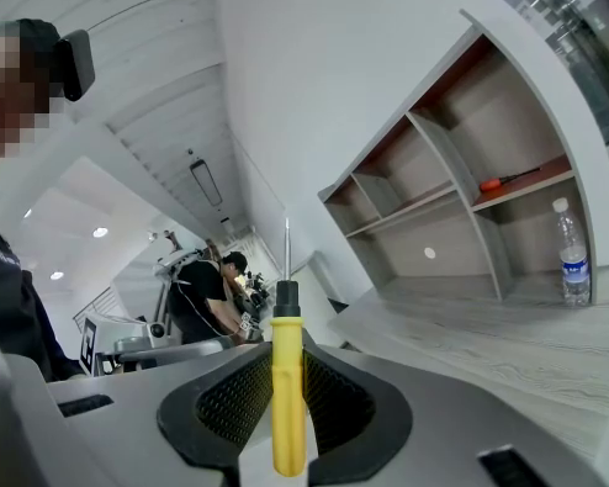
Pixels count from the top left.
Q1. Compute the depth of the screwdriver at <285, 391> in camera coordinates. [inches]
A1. 3.6 inches

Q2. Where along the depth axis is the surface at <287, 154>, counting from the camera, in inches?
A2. 48.8 inches

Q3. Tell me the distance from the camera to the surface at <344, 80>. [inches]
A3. 21.9 inches

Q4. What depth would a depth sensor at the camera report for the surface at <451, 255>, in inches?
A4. 23.3 inches

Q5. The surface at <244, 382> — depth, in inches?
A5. 2.8 inches

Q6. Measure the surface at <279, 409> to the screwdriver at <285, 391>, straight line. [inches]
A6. 0.5 inches

